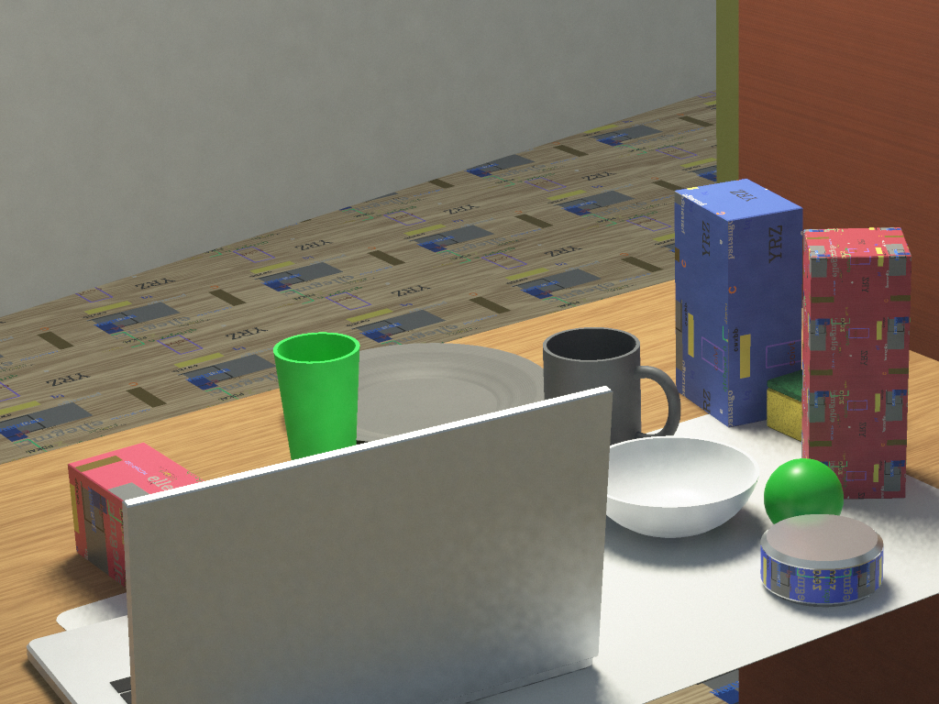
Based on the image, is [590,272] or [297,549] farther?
[590,272]

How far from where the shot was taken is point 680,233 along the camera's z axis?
204.9 cm

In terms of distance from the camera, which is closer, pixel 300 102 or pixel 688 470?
pixel 688 470

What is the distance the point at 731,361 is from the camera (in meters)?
2.011

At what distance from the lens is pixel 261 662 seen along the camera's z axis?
1523 millimetres

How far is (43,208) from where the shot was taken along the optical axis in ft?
15.999

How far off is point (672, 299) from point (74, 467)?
702mm

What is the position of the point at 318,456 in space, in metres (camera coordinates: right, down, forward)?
(-0.089, 0.061, 1.484)

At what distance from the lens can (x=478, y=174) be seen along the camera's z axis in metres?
5.633

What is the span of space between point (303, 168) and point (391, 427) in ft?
10.895

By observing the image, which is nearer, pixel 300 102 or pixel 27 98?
pixel 27 98

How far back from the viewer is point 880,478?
6.186 ft

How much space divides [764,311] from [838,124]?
0.323 m

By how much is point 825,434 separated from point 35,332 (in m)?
3.104

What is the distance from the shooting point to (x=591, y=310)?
7.560 feet

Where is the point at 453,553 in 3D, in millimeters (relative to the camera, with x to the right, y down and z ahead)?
(-10, 125, 1559)

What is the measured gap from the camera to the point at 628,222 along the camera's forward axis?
17.293ft
